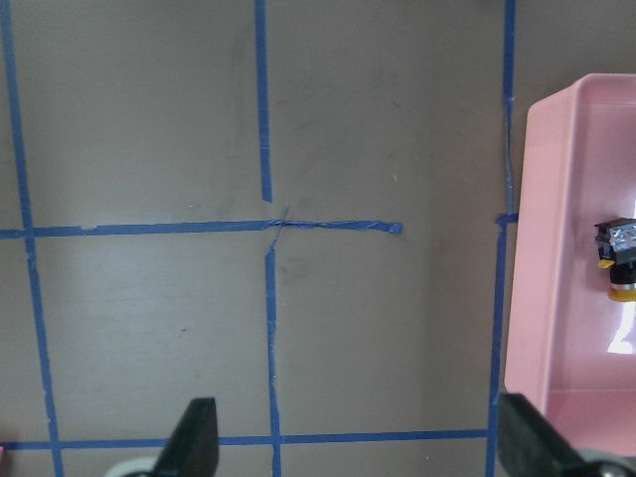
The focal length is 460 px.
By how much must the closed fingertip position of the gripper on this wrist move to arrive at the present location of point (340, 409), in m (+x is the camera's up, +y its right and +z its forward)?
(-0.127, 0.011, 0.340)

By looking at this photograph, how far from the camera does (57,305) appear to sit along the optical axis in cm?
47.7

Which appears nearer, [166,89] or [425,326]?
[166,89]

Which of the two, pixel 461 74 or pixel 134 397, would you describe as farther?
pixel 134 397

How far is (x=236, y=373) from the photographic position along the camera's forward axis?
1.614 ft

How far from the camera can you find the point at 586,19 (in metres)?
0.431

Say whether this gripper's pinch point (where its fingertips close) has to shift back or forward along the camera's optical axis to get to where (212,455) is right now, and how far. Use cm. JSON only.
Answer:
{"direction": "back", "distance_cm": 2.1}

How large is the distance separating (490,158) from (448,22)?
0.134m

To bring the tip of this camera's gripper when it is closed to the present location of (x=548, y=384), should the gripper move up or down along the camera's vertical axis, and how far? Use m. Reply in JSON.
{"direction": "down", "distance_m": 0.064}

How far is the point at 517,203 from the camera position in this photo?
0.462 m

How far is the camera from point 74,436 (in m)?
0.504

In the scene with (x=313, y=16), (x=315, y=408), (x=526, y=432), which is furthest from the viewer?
(x=315, y=408)

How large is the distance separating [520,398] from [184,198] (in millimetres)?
385

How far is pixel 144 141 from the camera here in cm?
44.9

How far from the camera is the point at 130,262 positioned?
47.0 centimetres

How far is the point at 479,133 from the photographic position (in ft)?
1.474

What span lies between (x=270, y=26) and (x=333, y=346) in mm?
323

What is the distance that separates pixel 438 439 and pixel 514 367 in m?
0.120

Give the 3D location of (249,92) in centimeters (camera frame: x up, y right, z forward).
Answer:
(14.1, -6.6, 44.1)

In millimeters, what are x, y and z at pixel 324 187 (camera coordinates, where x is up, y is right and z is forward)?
(52, 5, 457)

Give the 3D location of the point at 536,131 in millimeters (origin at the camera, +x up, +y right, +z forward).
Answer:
(99, 198, 421)

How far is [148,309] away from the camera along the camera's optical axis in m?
0.479

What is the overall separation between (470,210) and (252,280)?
0.232 metres

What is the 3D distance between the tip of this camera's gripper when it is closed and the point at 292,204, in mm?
317

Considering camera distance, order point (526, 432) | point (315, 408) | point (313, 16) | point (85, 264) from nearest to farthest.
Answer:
point (526, 432) < point (313, 16) < point (85, 264) < point (315, 408)

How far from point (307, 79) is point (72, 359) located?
37.9 centimetres

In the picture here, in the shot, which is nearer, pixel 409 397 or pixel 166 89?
pixel 166 89
